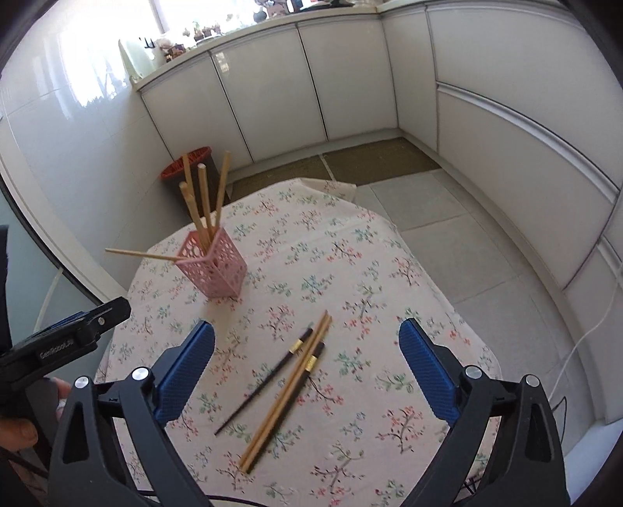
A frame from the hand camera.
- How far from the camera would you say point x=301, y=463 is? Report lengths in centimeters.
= 19.6
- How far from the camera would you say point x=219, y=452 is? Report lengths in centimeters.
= 21.6
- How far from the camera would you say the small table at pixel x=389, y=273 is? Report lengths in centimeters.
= 33.7
